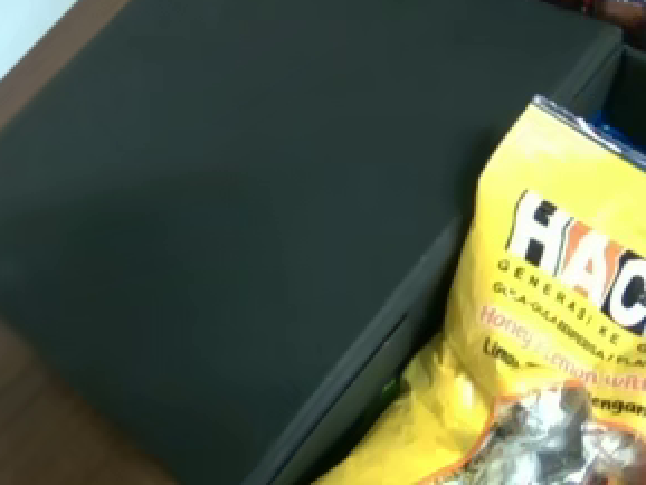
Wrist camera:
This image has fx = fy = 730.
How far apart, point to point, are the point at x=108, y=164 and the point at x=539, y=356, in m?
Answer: Approximately 0.160 metres.
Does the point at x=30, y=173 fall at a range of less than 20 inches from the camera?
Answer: Yes
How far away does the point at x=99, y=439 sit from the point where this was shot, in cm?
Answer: I'd say 29.1 centimetres.
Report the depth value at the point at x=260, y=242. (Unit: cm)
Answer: 23.5 centimetres.
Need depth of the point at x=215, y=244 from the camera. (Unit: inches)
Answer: About 9.4 inches.
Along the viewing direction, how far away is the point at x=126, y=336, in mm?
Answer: Roughly 226 millimetres from the viewpoint.
